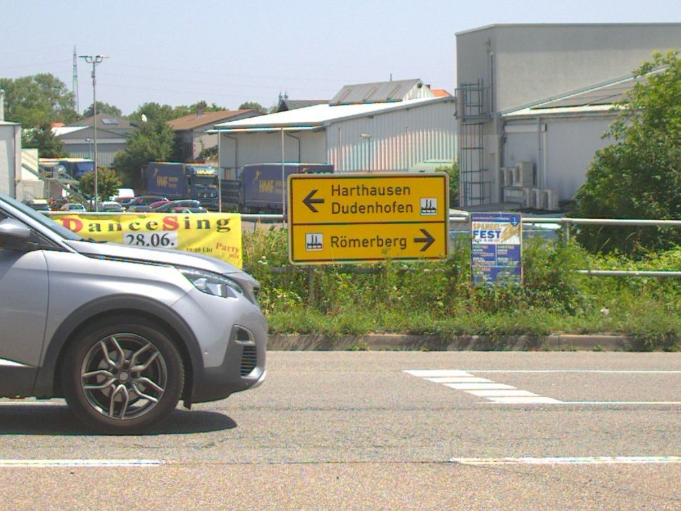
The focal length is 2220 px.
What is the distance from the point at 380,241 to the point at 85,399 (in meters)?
12.2

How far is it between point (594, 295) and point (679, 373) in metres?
6.27

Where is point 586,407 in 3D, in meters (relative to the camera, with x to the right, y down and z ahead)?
(1.69, 1.04, 15.29)

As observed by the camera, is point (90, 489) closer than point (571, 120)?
Yes

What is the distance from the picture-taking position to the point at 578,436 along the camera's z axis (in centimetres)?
1344

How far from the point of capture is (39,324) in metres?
12.7

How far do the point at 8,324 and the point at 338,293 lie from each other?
9.99 meters

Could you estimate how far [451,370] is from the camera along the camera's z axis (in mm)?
18974

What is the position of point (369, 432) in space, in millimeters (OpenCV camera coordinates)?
(179, 1063, 13423)

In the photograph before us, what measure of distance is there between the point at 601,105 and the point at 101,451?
57385mm

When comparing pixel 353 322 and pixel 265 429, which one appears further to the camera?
pixel 353 322

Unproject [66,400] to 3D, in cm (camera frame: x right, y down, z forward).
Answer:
(-158, 83, 1278)

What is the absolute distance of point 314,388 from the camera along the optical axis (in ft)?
54.1

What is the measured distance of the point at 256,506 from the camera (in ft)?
33.7

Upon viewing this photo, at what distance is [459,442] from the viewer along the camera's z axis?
13.0 m

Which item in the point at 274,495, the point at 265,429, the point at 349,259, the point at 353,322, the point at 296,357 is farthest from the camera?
the point at 349,259

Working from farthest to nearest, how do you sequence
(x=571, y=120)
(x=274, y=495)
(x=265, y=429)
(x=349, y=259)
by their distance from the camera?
(x=571, y=120), (x=349, y=259), (x=265, y=429), (x=274, y=495)

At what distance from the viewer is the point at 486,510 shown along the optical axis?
10.3 m

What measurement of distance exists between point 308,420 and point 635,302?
12058mm

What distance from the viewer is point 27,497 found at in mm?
10455

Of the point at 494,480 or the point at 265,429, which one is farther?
the point at 265,429

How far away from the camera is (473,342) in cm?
2226

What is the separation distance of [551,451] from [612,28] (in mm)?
66495
